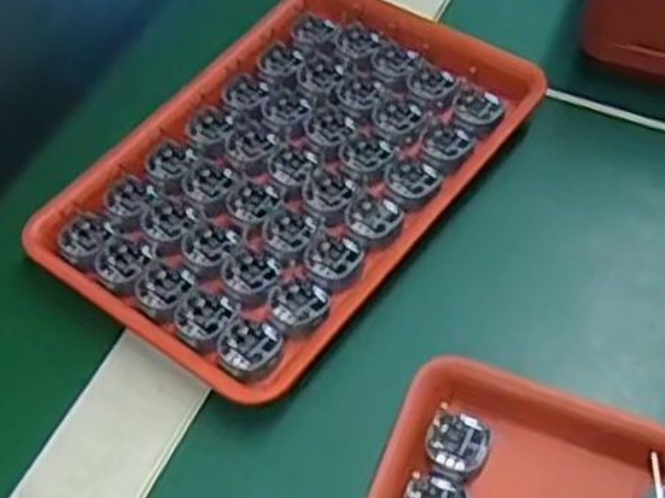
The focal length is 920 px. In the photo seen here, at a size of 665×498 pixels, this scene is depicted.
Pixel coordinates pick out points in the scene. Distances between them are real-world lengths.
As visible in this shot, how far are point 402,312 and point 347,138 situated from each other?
10.3cm

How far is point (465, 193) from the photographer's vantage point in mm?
453

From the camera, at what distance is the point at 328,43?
0.513 m

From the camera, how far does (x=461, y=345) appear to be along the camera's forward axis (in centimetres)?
41.4

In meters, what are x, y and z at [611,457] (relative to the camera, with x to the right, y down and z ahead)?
(0.114, 0.085, 0.376)

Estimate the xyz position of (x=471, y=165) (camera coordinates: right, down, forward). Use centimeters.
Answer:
(6.8, -4.1, 45.8)

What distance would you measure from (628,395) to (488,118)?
0.514 feet

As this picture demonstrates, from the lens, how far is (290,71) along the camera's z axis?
1.652 feet

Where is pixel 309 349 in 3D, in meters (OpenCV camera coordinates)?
(-0.010, 0.044, 0.403)

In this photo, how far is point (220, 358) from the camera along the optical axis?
1.303 feet

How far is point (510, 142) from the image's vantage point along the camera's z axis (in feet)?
1.544

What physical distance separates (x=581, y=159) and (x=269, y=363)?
195mm

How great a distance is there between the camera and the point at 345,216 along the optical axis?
1.448ft

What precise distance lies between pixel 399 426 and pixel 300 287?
8.2 centimetres

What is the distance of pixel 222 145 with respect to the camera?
47.3cm

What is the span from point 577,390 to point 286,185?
16.8 cm

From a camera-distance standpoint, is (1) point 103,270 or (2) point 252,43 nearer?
(1) point 103,270

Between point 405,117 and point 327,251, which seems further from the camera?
point 405,117

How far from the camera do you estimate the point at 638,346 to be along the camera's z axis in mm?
409

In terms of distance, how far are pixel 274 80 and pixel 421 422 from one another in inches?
8.47
